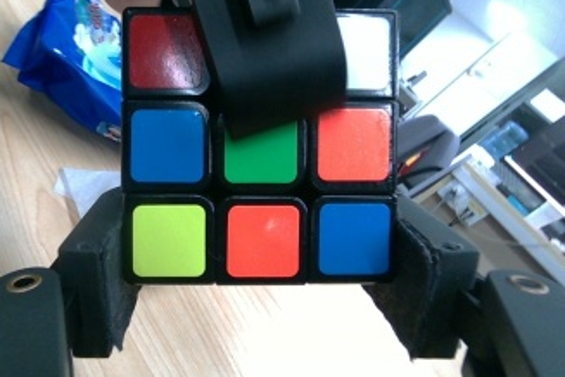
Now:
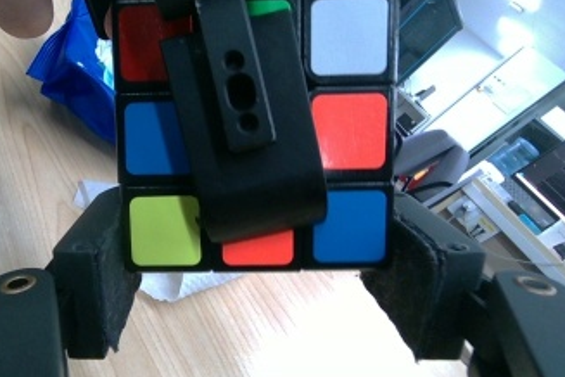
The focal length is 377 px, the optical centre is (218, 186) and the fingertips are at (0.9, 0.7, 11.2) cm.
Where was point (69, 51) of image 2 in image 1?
[46, 37]
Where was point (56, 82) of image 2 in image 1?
[33, 69]
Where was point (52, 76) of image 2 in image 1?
[29, 64]
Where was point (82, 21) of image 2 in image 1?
[59, 7]
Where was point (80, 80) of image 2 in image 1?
[57, 67]
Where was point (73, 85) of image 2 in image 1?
[51, 72]
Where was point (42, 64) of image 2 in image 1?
[18, 52]
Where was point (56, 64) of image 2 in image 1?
[32, 51]
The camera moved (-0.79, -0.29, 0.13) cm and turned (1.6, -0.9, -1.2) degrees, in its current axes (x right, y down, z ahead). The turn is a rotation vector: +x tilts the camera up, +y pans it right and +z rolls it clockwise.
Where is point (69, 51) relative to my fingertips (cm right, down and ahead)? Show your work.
Match in image 1: (46, 37)
Lens distortion: small, but the parallax is too slight for a reliable depth
Estimated depth ≈ 22.4 cm
Right of the camera = (x - centre x) · depth / focal length = (69 - 218) · 22.4 / 377 = -8.9 cm
Down from the camera = (y - centre y) · depth / focal length = (51 - 186) · 22.4 / 377 = -8.0 cm
From the fingertips = (right, down, depth) - fingertips = (-8.9, -8.0, 22.4) - (0.9, 0.7, 11.2) = (-9.8, -8.7, 11.2) cm
Between the fingers? no
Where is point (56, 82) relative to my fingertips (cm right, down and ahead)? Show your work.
Match in image 1: (33, 69)
Lens distortion: small
Without the rotation = (33, 69) rotated by (-1.6, 0.9, 1.2) degrees = (44, 78)
Shift in x = 44 - 56 = -12 px
Pixels from centre = 44 - 218 = -174 px
Depth = (focal length · move right - pixels from centre · move ahead) / shift = (377 · (-0.79) - (-174) · 0.13) / (-12) = (-297.83 - (-22.62)) / (-12) = -275.21 / (-12) = 22.9 cm
Right of the camera = (x - centre x) · depth / focal length = (56 - 218) · 22.9 / 377 = -9.8 cm
Down from the camera = (y - centre y) · depth / focal length = (82 - 186) · 22.9 / 377 = -6.3 cm
From the fingertips = (right, down, depth) - fingertips = (-9.8, -6.3, 22.9) - (0.9, 0.7, 11.2) = (-10.7, -7.0, 11.7) cm
Between the fingers? no
